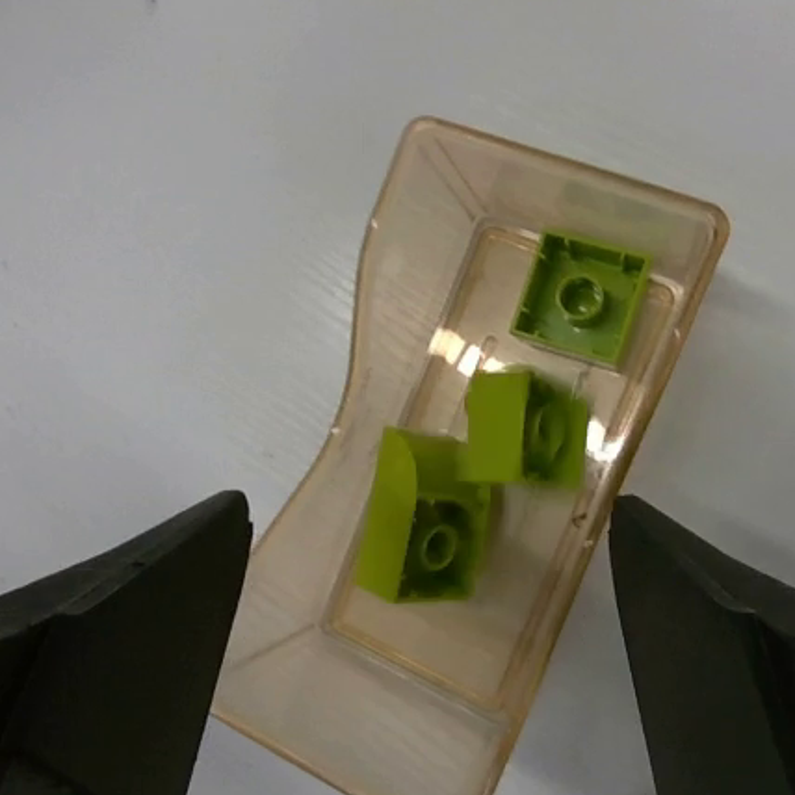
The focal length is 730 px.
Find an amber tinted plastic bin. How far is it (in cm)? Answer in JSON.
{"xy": [398, 701], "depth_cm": 22.7}
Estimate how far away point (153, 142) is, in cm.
27.0
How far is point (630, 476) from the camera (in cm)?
22.2
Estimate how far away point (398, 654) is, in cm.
23.8
